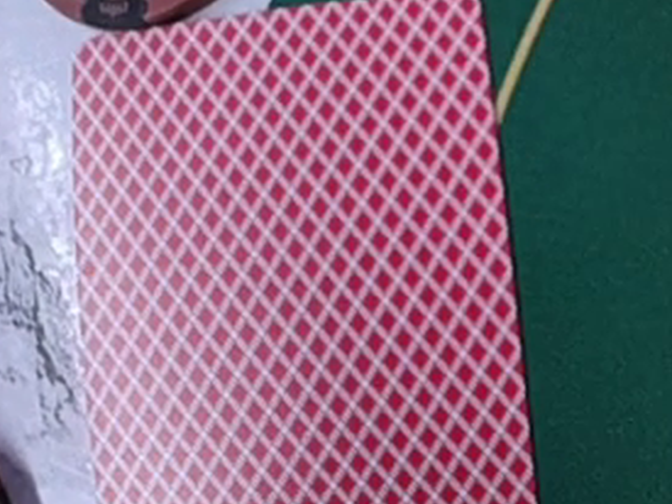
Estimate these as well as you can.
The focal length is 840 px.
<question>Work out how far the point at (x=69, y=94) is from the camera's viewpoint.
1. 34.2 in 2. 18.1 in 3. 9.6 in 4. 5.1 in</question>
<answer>4.</answer>
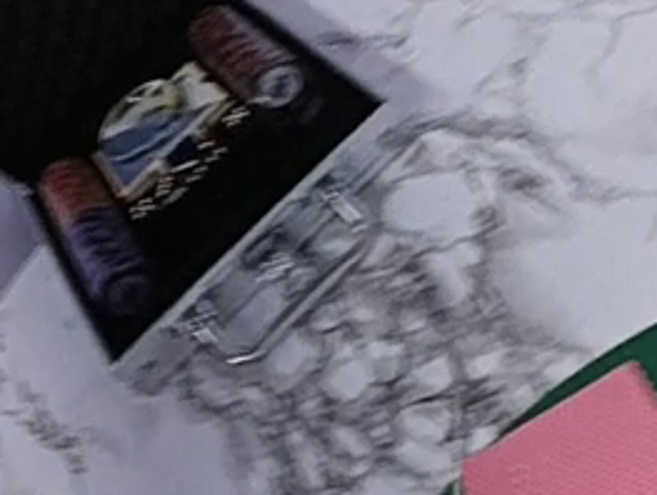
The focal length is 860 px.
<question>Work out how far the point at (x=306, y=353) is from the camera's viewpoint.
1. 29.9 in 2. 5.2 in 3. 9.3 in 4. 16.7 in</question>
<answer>4.</answer>
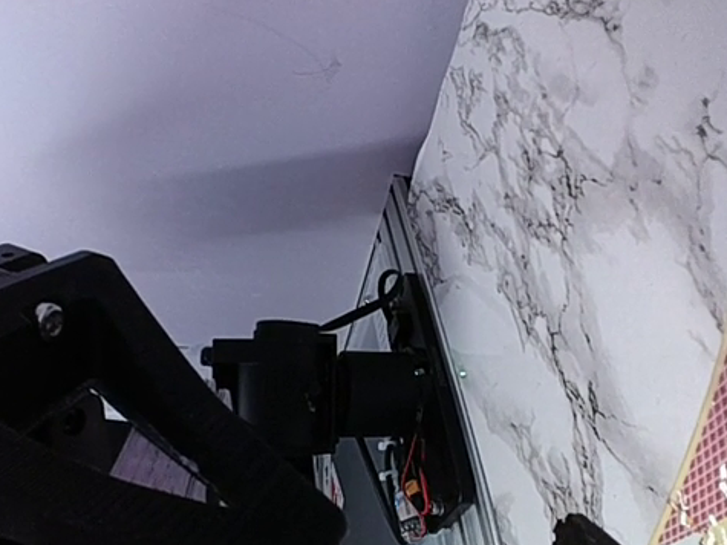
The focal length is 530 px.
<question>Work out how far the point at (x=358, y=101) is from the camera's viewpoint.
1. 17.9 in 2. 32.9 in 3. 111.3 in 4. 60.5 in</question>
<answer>1.</answer>
